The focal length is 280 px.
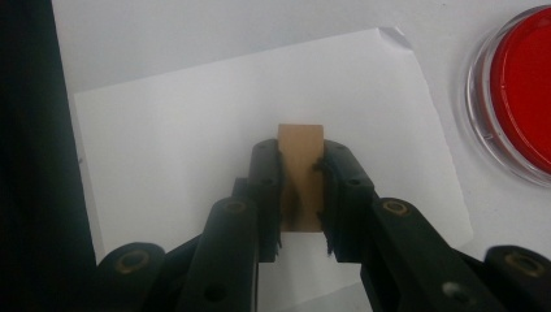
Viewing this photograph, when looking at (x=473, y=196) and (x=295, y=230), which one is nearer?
(x=295, y=230)

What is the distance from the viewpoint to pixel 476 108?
0.123 meters

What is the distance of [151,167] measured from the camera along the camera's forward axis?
0.112 meters

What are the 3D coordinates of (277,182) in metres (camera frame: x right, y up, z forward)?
(0.001, -0.007, 0.075)

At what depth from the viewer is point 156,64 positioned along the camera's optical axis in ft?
0.386

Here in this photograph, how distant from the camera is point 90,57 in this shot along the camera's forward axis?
116 millimetres

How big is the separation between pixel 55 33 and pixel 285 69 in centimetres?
9.6

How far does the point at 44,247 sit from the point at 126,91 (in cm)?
6.7

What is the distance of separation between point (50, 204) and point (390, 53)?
15.4 cm

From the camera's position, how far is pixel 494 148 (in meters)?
0.122

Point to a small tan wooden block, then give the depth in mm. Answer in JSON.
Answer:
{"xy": [299, 139], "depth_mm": 93}

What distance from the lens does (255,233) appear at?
0.209 ft

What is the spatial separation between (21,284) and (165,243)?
53 millimetres

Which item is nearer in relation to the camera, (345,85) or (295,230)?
(295,230)

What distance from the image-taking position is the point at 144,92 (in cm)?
11.6

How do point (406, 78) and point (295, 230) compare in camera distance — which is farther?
point (406, 78)

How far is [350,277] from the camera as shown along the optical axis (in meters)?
0.113

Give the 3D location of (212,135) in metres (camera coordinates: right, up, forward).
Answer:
(-0.026, 0.008, 0.116)
